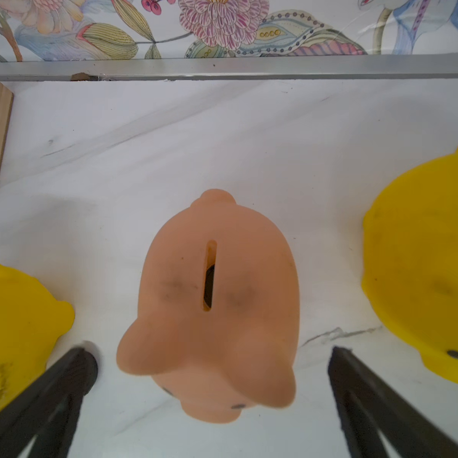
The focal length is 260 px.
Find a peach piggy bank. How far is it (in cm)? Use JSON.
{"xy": [210, 337], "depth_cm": 11.7}
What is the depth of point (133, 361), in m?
0.12
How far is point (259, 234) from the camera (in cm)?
13.5
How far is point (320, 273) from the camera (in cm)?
21.1
